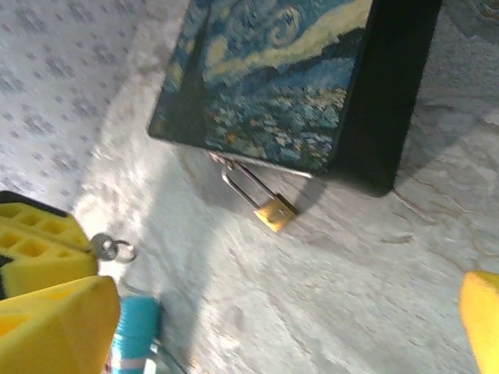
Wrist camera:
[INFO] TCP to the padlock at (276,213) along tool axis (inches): 7
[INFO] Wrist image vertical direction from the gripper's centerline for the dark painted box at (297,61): up
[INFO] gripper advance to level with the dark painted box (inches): 7
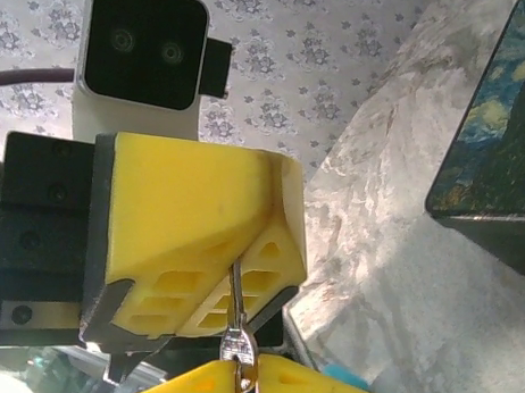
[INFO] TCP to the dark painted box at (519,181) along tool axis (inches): 5
